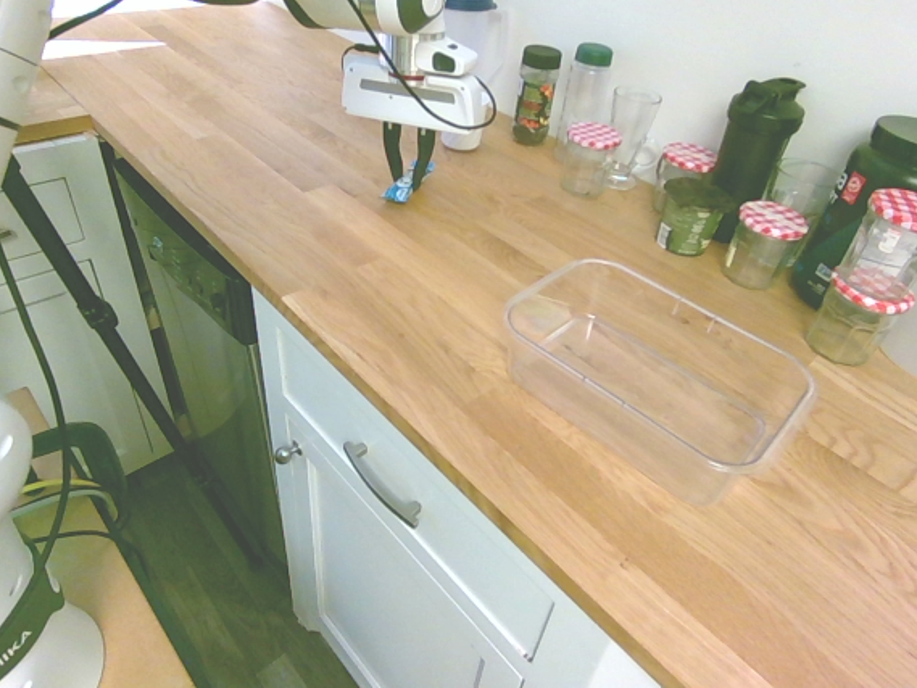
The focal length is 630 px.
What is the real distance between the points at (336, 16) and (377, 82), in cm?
14.7
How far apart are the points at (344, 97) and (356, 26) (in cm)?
16.6
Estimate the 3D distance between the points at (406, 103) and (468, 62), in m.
0.105
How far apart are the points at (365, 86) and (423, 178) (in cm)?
14.8
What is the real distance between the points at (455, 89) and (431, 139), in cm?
8.2
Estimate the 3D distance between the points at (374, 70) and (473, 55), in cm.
13.5
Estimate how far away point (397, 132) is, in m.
0.897
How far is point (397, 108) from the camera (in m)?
0.865
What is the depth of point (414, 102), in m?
0.851
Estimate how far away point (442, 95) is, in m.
0.836
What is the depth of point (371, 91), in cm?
86.6
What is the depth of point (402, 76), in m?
0.826
